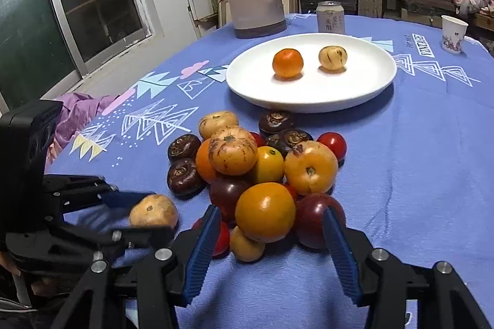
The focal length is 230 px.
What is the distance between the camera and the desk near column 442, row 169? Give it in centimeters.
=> Depth: 18.1 centimeters.
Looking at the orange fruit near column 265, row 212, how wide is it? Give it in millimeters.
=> About 37 millimeters across.
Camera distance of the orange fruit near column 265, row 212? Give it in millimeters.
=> The depth is 130 millimeters.
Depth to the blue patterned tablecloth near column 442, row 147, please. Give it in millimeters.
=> It's about 201 millimeters away.
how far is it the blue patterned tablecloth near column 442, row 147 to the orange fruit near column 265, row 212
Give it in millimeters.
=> My estimate is 209 millimeters.
